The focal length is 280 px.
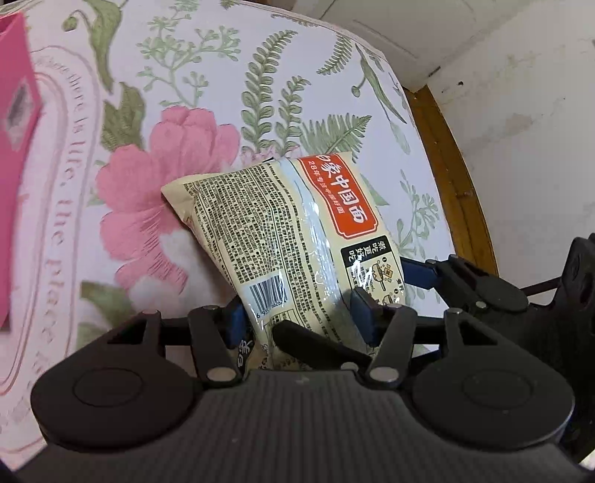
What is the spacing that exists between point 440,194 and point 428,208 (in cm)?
109.6

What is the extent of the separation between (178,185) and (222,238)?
0.210ft

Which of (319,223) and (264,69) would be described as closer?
(319,223)

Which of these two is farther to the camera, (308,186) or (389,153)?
(389,153)

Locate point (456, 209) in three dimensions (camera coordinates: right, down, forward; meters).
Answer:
(0.840, -0.108, 1.331)

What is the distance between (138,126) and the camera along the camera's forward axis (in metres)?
0.192

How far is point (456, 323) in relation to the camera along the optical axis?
0.081m

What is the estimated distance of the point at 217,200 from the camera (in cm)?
15.8

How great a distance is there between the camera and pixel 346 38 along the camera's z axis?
42.6 cm

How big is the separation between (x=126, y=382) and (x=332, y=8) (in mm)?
1406

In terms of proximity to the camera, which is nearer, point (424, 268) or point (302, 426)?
point (302, 426)

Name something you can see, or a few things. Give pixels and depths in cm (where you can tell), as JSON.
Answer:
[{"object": "cream noodle packet", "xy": [290, 238], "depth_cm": 15.6}, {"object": "floral bed sheet", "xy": [186, 74], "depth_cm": 23.2}, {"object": "white wall", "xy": [528, 112]}, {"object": "wooden floor strip", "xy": [450, 160], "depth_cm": 140.3}]

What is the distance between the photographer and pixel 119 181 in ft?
0.572

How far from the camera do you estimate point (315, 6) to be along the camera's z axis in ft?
3.133

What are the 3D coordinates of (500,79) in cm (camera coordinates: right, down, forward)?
(108.0, -81.2, 104.4)

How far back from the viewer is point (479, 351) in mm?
62

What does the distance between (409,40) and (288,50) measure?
1.283 m

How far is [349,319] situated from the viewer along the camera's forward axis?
154 millimetres
